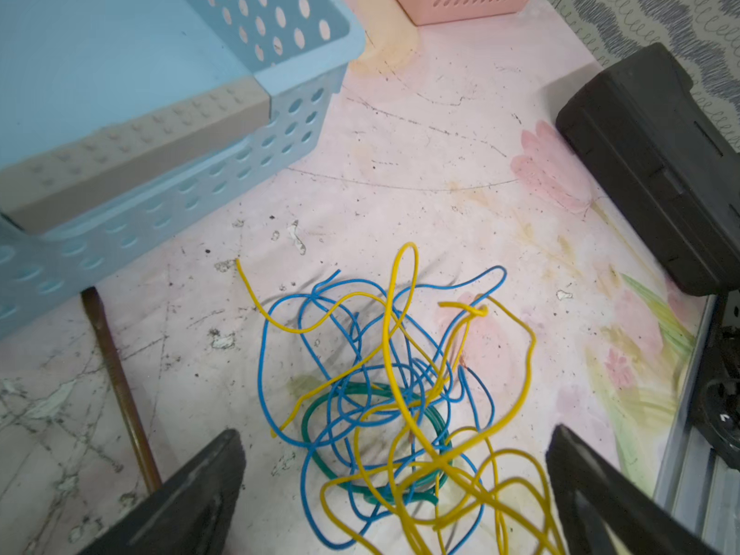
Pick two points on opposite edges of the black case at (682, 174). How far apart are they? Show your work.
Real size: about 13.8 cm
Endpoints: (627, 218), (725, 141)
Apparent size = sqrt((725 - 627)^2 + (218 - 141)^2) = 125 px
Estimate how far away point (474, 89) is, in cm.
30.8
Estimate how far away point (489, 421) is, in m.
0.20
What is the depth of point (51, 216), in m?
0.09
